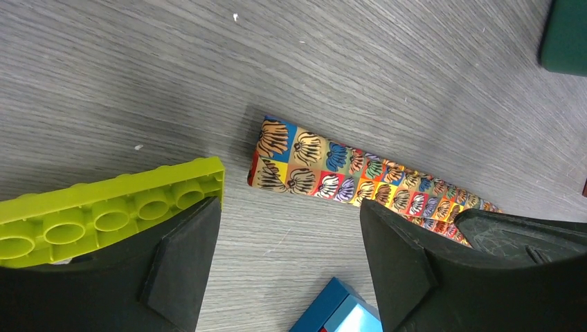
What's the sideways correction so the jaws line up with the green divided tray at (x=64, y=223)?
0.079 meters left
